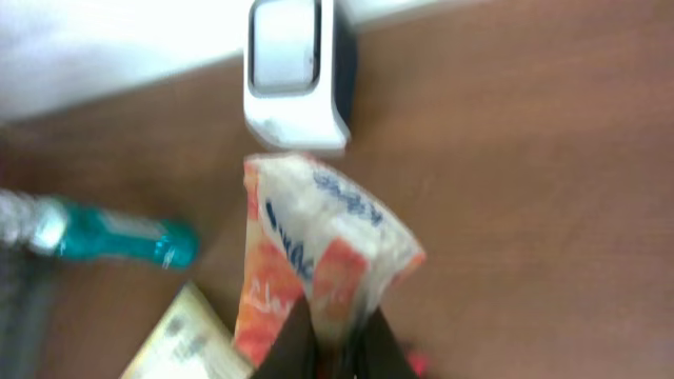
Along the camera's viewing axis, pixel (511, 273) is 23.0 cm out.
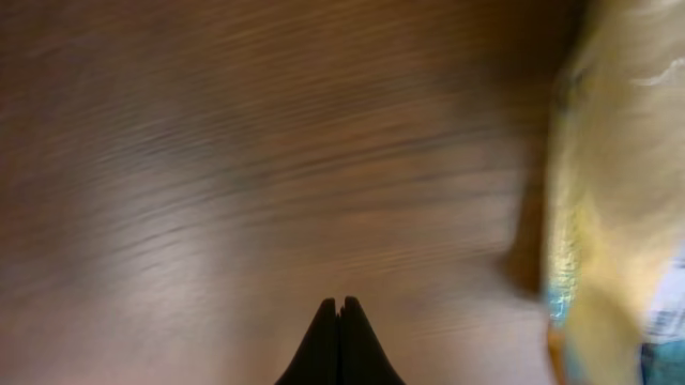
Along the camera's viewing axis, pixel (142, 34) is 8.9 cm out.
